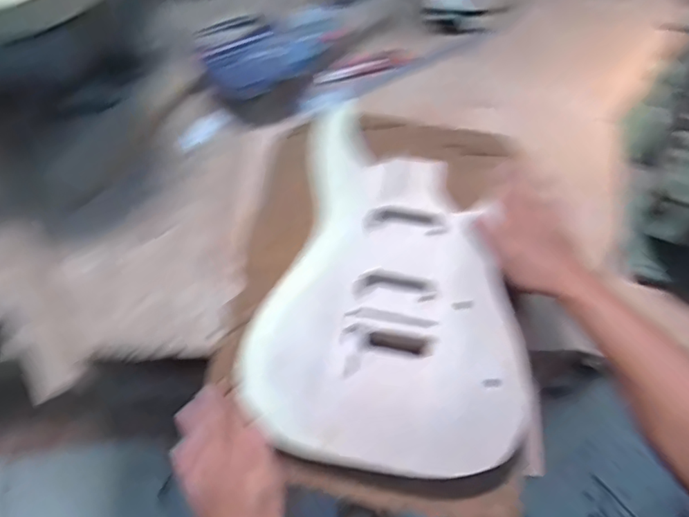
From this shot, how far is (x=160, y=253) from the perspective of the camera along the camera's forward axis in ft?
2.549

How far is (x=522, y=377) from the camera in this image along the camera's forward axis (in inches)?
23.18

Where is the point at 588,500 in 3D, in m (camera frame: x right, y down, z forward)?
(0.582, 0.577, 1.309)

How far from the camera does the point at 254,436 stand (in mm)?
562

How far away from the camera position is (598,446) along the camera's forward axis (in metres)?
1.309

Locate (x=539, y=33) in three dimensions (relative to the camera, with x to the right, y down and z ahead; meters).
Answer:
(0.337, -0.387, 0.946)

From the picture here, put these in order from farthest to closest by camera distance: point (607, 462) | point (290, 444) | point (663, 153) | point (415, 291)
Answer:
point (607, 462), point (663, 153), point (415, 291), point (290, 444)

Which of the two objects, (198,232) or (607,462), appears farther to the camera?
(607,462)

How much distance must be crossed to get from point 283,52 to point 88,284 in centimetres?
47.7

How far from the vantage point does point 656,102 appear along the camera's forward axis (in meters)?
0.791

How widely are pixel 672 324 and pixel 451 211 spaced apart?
41.1 centimetres

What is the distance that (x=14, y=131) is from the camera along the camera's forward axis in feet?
2.472

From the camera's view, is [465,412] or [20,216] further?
[20,216]

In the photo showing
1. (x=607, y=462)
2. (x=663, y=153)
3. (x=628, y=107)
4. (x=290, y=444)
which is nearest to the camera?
(x=290, y=444)

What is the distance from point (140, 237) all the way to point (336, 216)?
0.310 metres

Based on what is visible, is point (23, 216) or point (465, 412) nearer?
point (465, 412)

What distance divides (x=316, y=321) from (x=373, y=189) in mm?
179

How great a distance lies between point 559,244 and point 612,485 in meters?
0.972

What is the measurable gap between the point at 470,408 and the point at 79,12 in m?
0.661

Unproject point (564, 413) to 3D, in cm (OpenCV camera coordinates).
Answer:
(53.2, 37.6, 132.9)

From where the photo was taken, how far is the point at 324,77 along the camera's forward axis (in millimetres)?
893

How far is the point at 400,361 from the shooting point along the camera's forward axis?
59.2cm

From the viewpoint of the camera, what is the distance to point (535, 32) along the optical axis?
3.114 feet
